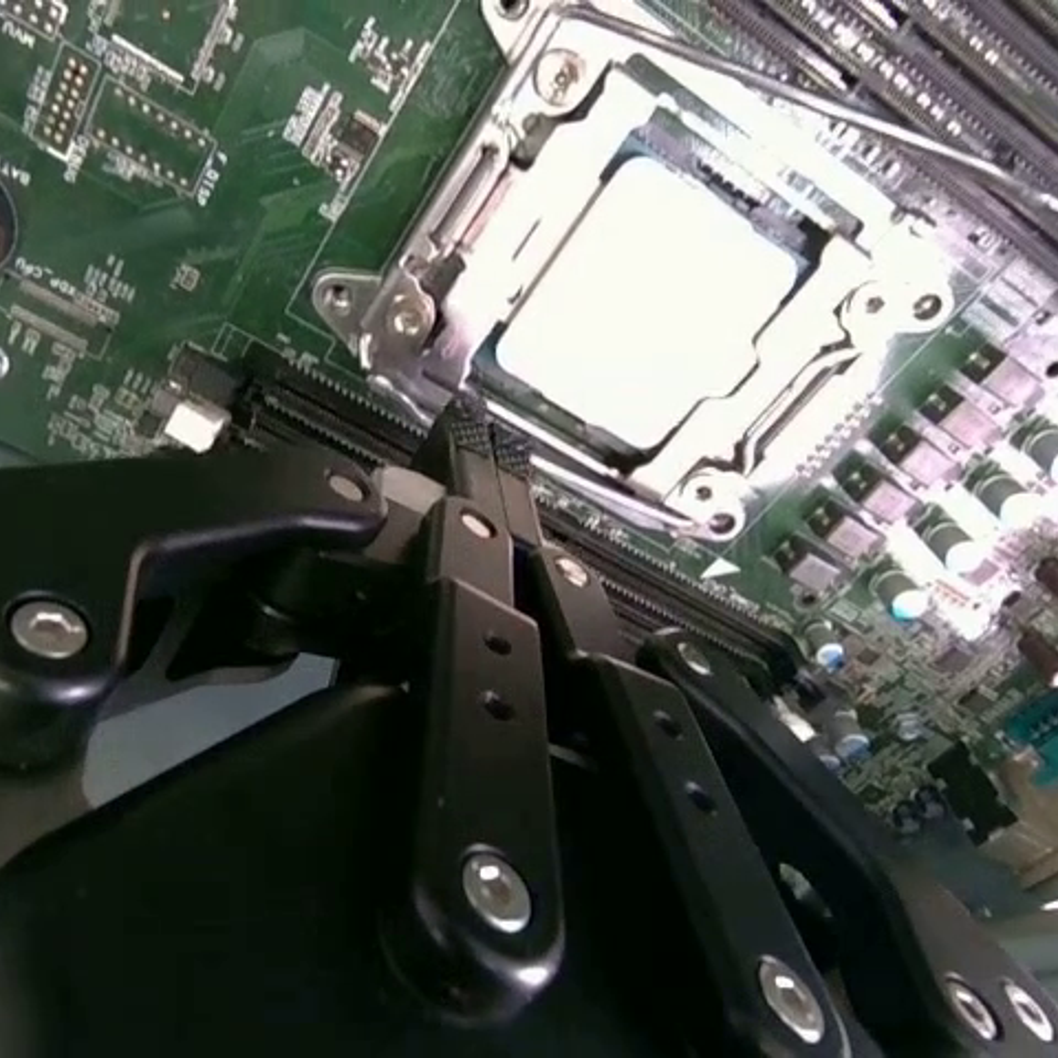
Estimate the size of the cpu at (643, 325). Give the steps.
Actual size ≈ 4.3 cm
Edge pixels: (580, 415), (726, 208)
Apparent size = √((726 − 580)² + (415 − 208)²) = 253 px
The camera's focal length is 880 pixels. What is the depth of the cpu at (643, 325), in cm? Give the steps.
Distance = focal length × actual size / apparent size = 880 × 4.3 / 253 = 15.0 cm
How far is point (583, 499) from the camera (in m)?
0.18
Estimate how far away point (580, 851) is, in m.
0.08
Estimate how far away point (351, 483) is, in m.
0.12
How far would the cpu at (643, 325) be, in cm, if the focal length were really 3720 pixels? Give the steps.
Distance = focal length × actual size / apparent size = 3720 × 4.3 / 253 = 63.2 cm
